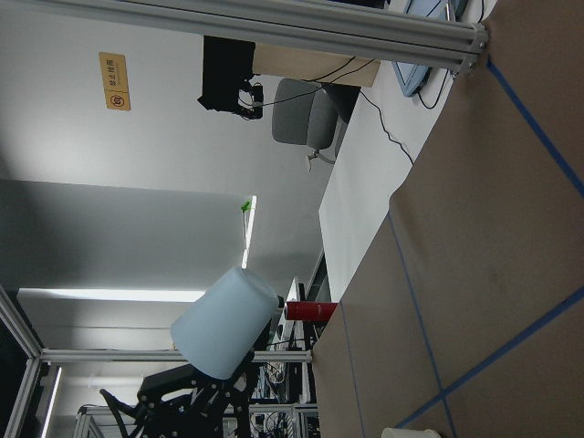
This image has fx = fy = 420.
Is the surface at (425, 294) set back farther from the camera than the surface at (15, 308)? no
Is the surface at (248, 393) set back farther from the camera than the surface at (422, 345)? no
Is the surface at (457, 20) set back farther from the camera than the surface at (180, 406)? yes
Compute the depth of the surface at (532, 326) in camera coordinates. Round it. roughly 51cm
Please compute the straight-line distance between the surface at (425, 294) and the surface at (248, 393). Round it. roughly 44cm
